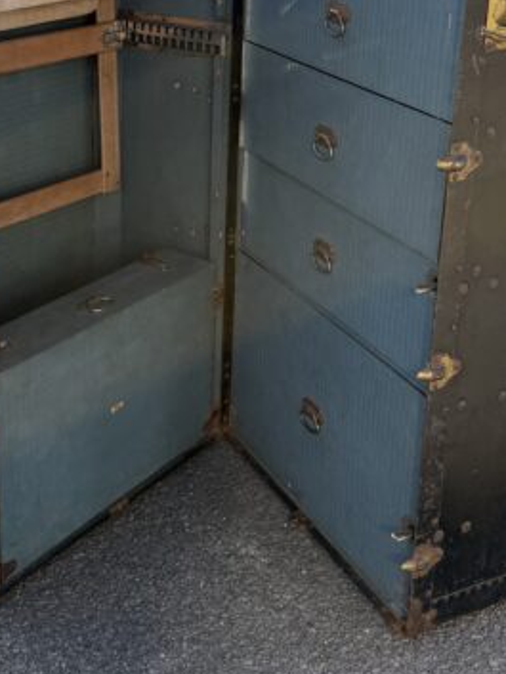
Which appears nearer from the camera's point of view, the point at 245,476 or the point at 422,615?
the point at 422,615

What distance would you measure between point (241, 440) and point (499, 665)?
105cm

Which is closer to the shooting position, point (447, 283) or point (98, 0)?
point (447, 283)

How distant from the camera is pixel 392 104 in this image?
233cm

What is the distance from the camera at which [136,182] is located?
10.5 ft

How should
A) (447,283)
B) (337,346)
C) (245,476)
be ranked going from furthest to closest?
(245,476)
(337,346)
(447,283)

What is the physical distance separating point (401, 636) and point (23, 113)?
1.75 m

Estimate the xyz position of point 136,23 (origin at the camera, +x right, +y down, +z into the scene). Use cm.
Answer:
(-35, -94, 294)

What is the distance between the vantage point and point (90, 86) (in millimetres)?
3031

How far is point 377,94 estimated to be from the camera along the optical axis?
7.77ft

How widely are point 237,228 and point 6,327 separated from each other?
31.1 inches

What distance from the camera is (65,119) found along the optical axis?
301 cm

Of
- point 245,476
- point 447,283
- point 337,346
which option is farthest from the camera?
point 245,476

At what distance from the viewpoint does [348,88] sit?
2.46m

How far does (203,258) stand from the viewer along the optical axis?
3.16m

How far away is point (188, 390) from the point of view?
3.25 m

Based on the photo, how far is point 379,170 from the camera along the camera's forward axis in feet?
7.96

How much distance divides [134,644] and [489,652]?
90 centimetres

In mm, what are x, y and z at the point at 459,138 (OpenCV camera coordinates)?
(448, -432, 2179)

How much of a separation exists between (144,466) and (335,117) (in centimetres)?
125

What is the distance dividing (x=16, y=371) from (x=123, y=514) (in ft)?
2.49

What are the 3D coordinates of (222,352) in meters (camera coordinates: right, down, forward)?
(-0.10, 0.04, 3.33)
